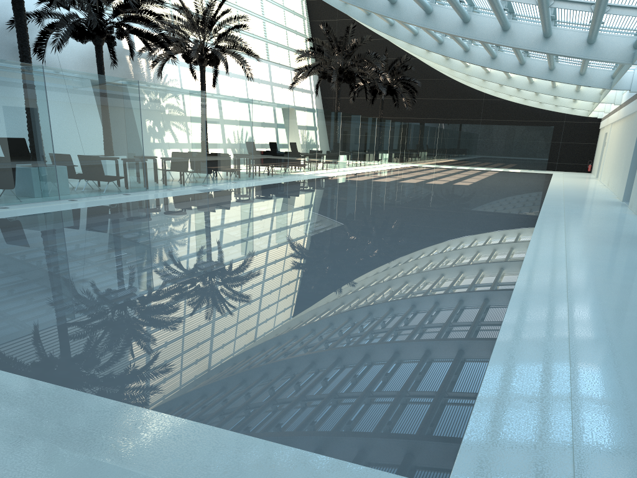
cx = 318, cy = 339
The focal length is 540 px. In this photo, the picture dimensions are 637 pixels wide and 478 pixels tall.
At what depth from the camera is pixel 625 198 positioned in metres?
16.4

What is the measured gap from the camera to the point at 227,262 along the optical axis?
274 inches

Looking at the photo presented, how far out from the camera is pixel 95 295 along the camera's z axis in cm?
536

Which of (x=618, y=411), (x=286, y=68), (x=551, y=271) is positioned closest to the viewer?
(x=618, y=411)

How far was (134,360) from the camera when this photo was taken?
3881 millimetres

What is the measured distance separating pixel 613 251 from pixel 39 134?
36.2 ft

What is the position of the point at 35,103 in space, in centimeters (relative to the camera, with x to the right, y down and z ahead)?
(-570, -476, 1091)

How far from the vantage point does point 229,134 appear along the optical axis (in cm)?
1743

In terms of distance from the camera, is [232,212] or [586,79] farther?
[586,79]

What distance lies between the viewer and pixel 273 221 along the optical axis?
10421 mm

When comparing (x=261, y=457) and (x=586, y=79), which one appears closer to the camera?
(x=261, y=457)

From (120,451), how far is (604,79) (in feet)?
65.2

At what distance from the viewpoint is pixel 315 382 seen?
3.64 metres

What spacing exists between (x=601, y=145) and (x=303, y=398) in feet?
107

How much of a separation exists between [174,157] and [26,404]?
43.8 ft

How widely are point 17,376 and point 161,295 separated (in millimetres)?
2042

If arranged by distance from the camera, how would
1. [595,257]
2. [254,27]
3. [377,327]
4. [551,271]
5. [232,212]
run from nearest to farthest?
[377,327] < [551,271] < [595,257] < [232,212] < [254,27]

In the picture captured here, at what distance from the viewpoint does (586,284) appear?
633cm

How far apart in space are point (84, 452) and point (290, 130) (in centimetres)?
2047

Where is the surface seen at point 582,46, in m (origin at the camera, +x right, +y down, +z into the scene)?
(6.00, -6.66, 12.32)

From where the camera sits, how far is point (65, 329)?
442cm

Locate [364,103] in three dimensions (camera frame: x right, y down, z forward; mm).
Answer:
(3252, -16846, 38575)

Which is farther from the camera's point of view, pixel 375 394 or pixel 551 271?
pixel 551 271
